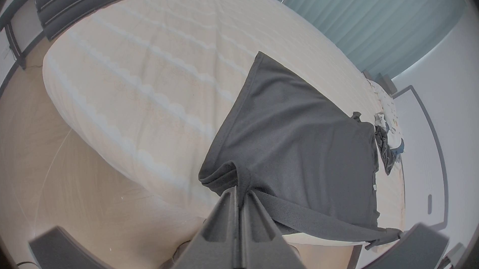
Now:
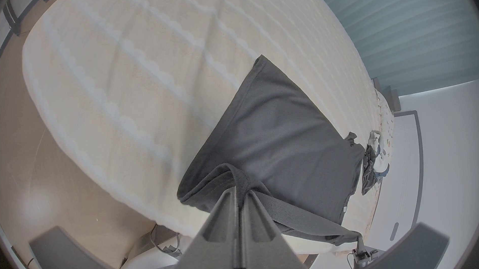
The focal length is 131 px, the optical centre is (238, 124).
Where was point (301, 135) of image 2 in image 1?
[308, 109]
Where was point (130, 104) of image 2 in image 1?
[163, 85]
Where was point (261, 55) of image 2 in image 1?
[259, 51]
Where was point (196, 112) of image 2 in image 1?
[217, 90]
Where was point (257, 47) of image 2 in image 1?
[253, 49]
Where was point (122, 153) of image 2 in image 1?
[154, 122]
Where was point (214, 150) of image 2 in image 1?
[238, 118]
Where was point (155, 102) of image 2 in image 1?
[184, 83]
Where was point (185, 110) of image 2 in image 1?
[209, 89]
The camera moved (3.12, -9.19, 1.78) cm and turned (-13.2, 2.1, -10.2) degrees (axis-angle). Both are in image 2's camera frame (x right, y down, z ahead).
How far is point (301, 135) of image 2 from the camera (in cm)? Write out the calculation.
Same point in image 1: (308, 109)
Lens distortion: too large to triangulate
Depth by eye ≈ 25.5 cm
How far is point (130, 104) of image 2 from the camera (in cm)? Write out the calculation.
Same point in image 1: (163, 85)
Lens distortion: too large to triangulate
Depth by eye ≈ 13.4 cm
